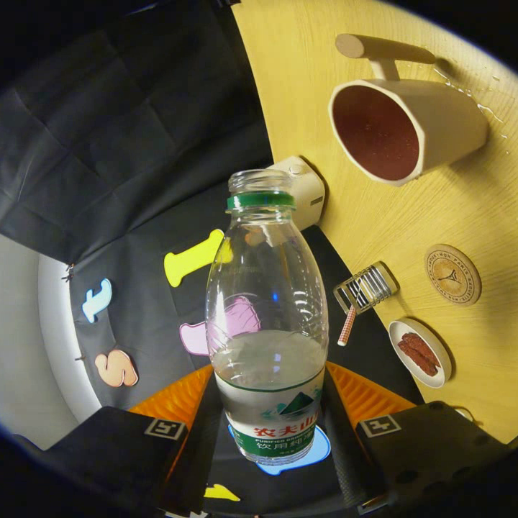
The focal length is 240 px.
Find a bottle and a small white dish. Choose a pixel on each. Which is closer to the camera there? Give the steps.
Bottle: at (268, 316), depth ≈ 9.8 cm
Small white dish: at (420, 352), depth ≈ 43.5 cm
Comparison: 9.8 < 43.5
Closer: bottle
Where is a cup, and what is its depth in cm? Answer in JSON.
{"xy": [405, 129], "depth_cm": 13.2}
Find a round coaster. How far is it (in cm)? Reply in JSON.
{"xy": [453, 274], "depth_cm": 24.7}
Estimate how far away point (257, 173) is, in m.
0.100
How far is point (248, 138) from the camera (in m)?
0.843
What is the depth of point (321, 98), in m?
0.274
